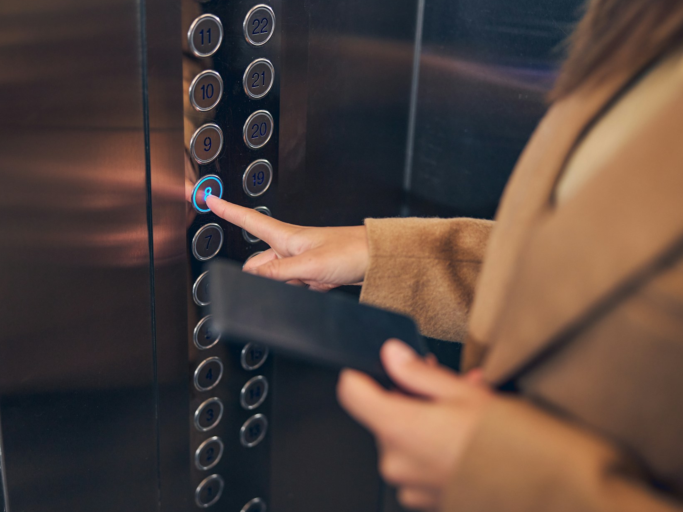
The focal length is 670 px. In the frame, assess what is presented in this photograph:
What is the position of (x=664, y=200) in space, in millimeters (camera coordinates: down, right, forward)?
(-34, 196, 410)

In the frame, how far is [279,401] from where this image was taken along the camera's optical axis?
1.01 m

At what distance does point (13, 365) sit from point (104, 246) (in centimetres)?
14

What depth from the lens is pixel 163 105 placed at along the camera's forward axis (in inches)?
27.2

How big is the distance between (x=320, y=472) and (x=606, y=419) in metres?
0.74

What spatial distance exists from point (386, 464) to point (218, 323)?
0.16 m

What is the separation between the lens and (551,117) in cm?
59

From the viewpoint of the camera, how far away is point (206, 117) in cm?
74

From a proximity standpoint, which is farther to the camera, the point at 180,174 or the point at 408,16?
the point at 408,16

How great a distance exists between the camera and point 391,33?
972 mm

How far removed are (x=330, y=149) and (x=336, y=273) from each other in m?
0.23

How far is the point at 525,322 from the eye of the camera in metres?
0.46

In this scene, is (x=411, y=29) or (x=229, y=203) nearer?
(x=229, y=203)

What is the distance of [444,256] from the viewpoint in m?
0.78

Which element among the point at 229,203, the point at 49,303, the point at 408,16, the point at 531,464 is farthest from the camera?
the point at 408,16

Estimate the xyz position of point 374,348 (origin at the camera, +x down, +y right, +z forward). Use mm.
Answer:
(74, 26, 536)

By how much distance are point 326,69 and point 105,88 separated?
321 millimetres

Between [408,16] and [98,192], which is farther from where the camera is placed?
[408,16]

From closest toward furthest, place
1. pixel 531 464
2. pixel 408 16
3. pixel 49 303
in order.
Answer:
pixel 531 464, pixel 49 303, pixel 408 16

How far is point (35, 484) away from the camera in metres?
0.69

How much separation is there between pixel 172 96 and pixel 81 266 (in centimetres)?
20

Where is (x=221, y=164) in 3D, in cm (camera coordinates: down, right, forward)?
(-11, -14, 78)

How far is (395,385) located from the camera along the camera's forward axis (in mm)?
531
